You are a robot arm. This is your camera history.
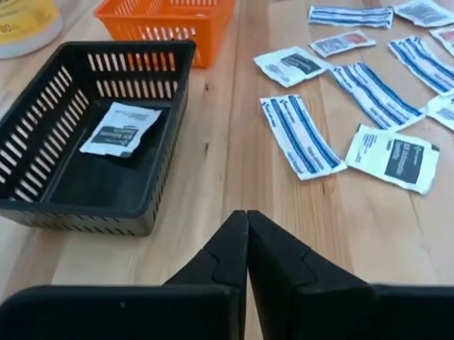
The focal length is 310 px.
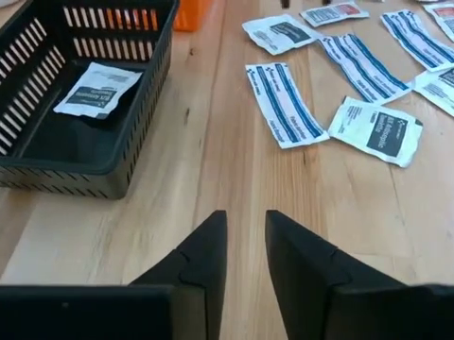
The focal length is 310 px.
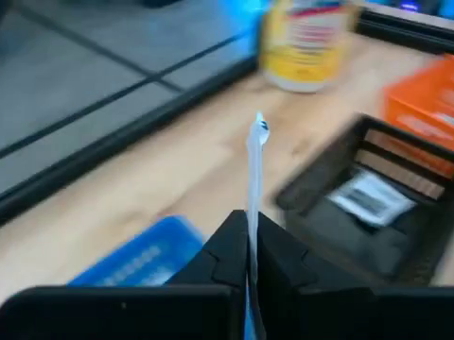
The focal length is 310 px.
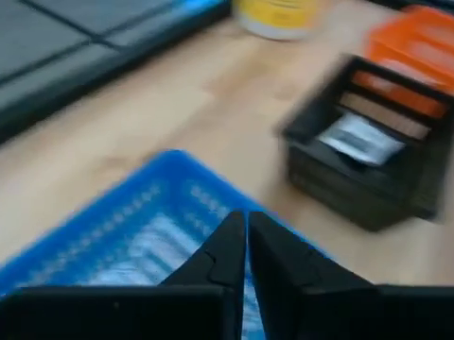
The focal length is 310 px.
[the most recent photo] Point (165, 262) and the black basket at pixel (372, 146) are twenty-one centimetres apart.
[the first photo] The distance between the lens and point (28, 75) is thirty-two centimetres.
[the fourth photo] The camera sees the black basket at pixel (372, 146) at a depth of twenty-nine centimetres.
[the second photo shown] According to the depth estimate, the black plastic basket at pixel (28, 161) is fourteen centimetres from the camera.
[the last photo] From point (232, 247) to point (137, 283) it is thirteen centimetres.
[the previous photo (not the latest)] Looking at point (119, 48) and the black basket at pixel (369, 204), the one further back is point (119, 48).
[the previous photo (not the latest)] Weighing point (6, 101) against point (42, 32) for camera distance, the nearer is point (6, 101).
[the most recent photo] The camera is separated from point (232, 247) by seven centimetres.
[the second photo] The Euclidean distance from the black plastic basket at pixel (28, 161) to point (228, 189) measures eleven centimetres.
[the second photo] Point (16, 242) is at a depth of seventeen centimetres.
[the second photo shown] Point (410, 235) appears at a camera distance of seventeen centimetres.
